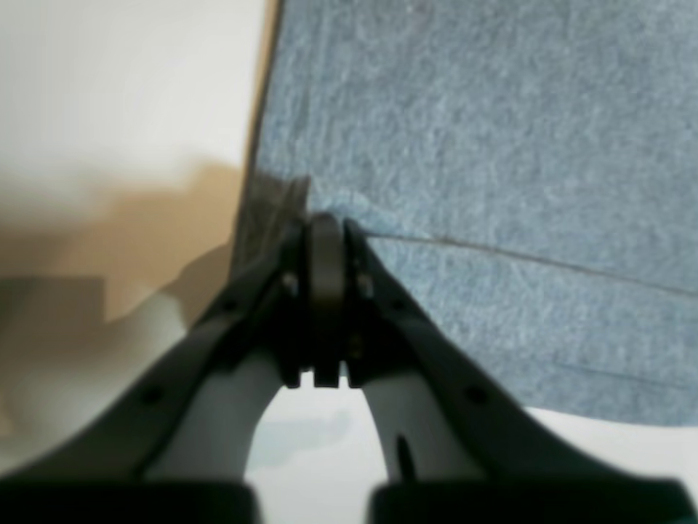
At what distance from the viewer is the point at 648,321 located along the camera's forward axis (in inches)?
8.07

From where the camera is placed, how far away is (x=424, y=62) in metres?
0.17

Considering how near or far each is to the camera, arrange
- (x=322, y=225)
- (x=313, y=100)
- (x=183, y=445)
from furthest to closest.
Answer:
(x=313, y=100) → (x=322, y=225) → (x=183, y=445)

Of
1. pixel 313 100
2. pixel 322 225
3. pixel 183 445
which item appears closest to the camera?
pixel 183 445

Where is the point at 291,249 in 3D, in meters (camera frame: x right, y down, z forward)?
(-0.016, -0.003, 0.106)

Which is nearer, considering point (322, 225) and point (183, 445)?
point (183, 445)

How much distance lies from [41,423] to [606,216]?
0.26 meters

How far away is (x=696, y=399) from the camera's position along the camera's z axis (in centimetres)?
21.4

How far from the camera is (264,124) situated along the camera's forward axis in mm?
151

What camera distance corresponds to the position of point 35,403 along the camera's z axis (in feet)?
0.46

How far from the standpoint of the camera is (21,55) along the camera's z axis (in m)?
0.13

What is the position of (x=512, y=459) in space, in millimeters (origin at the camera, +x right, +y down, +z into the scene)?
(22, 26, 54)

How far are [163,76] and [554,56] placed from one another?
0.17m

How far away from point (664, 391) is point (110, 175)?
27.5cm

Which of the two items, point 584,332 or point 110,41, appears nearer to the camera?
point 110,41

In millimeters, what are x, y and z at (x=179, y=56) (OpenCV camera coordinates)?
(-63, -77, 144)

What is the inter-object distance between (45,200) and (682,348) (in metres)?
0.30

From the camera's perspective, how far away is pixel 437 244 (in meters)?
0.18

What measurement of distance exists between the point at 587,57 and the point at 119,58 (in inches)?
7.84

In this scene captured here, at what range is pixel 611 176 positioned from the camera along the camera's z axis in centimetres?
19.6

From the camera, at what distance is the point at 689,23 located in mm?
200

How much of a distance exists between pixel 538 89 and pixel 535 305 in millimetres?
98

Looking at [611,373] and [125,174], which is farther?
[611,373]
